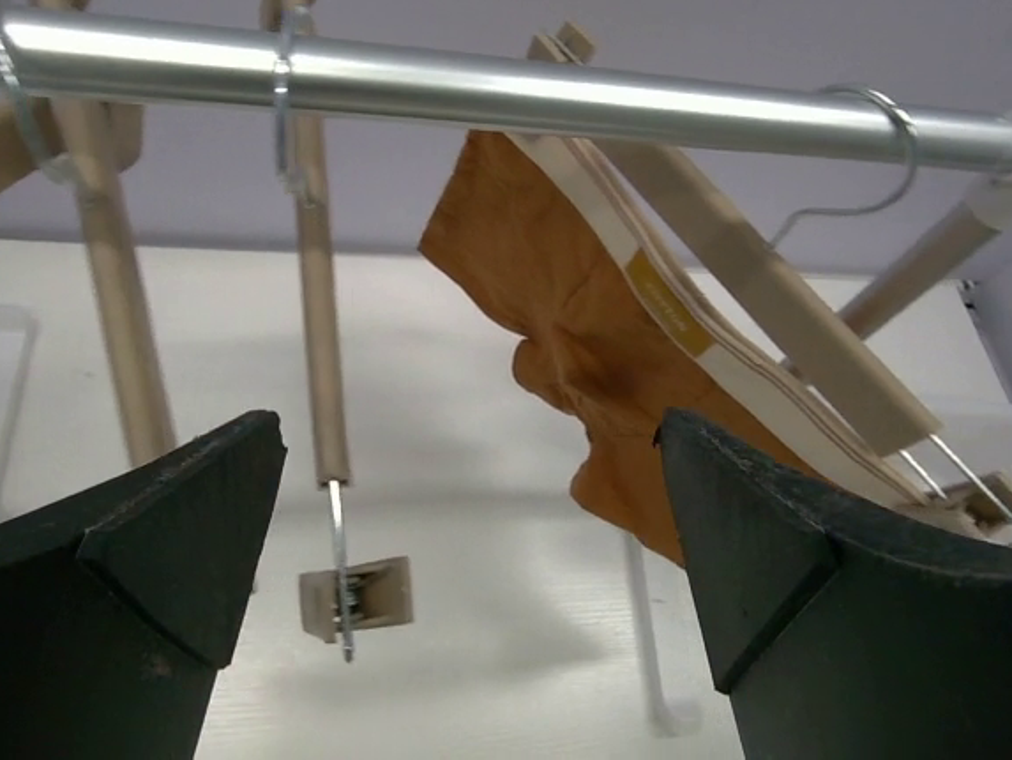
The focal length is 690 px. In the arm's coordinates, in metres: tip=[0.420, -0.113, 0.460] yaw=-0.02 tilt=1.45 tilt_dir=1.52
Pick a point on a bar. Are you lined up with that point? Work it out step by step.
Bar: pixel (101, 57)
Going straight down, the gripper lands at: (351, 675)
Error right in the image: about -0.092 m
Error up in the image: about 0.076 m
Image right, in the arm's axes = (cos(yaw), sin(yaw)) = (cos(-0.02), sin(-0.02)) = (1.000, -0.020)
Image up, in the arm's axes = (-sin(yaw), cos(yaw)) = (0.020, 1.000)
Move = error right * image right + error up * image up = -0.092 * (1.000, -0.020) + 0.076 * (0.020, 1.000) = (-0.090, 0.078) m
Goal = tip + move = (0.420, -0.113) + (-0.090, 0.078) = (0.330, -0.035) m
Length of the move = sqrt((-0.090)^2 + 0.078^2) = 0.119 m
Lined up (within 0.02 m)? 0.119 >= 0.02, so no
